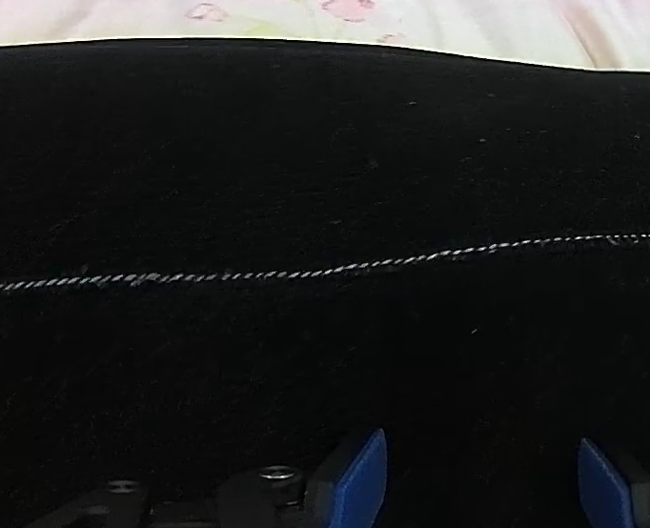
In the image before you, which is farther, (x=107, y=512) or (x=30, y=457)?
(x=30, y=457)

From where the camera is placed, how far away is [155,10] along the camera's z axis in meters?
0.214

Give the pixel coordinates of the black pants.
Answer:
(381, 251)

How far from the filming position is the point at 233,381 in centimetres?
14.7

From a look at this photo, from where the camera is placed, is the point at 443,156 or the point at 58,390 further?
the point at 443,156

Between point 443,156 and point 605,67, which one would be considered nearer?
point 443,156

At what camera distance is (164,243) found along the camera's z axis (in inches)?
6.42

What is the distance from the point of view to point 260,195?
0.167 meters

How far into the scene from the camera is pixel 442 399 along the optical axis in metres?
0.146

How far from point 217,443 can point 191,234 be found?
49mm

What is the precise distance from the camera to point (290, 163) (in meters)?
0.170

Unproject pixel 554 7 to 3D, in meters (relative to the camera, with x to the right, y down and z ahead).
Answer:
(0.078, -0.092, 0.229)

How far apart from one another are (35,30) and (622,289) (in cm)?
19.1

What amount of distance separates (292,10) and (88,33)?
0.066 meters

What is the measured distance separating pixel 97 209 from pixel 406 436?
90 mm

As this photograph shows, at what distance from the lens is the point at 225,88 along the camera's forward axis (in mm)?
176

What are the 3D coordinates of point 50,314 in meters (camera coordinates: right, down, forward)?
(-0.065, 0.011, 0.156)

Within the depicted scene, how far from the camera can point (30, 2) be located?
0.212 m
